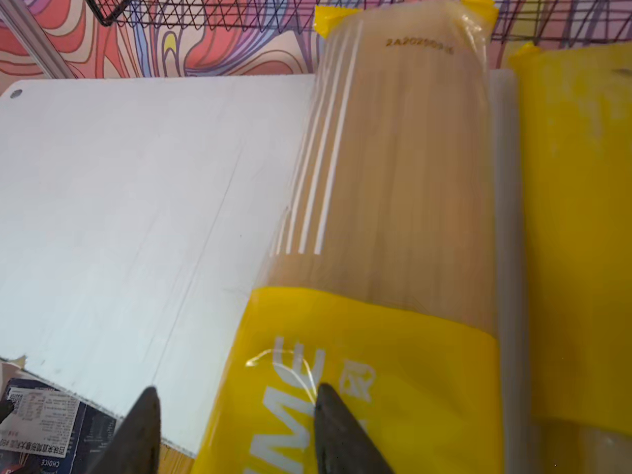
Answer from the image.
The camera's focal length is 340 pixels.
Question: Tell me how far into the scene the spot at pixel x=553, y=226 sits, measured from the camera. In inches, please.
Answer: The spot at pixel x=553, y=226 sits about 5.3 inches away.

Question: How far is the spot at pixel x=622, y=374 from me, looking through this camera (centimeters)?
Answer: About 11.0 centimeters.

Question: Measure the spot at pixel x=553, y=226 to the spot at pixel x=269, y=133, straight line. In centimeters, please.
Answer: Roughly 12.8 centimeters in a straight line.

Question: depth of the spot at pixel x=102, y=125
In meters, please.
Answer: Its depth is about 0.209 meters.

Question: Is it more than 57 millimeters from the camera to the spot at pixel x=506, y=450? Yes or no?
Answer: Yes.

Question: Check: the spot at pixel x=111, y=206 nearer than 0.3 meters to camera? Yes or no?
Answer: Yes.

